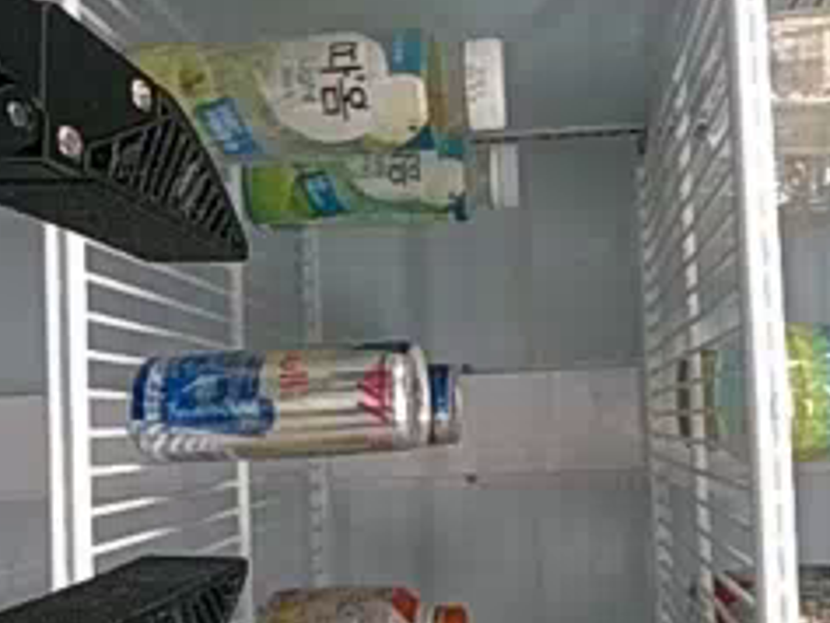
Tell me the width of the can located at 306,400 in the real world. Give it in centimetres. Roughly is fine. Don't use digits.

five centimetres

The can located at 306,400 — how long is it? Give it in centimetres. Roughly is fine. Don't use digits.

fourteen centimetres

